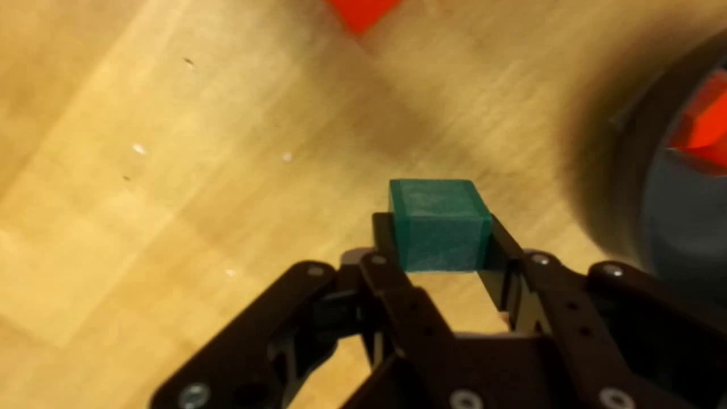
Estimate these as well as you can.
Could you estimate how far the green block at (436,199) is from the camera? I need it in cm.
16.1 cm

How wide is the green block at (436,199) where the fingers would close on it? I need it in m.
0.035 m

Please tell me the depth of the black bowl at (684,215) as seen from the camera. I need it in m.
0.259 m

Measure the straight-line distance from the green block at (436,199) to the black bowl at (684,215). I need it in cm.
19.7 cm

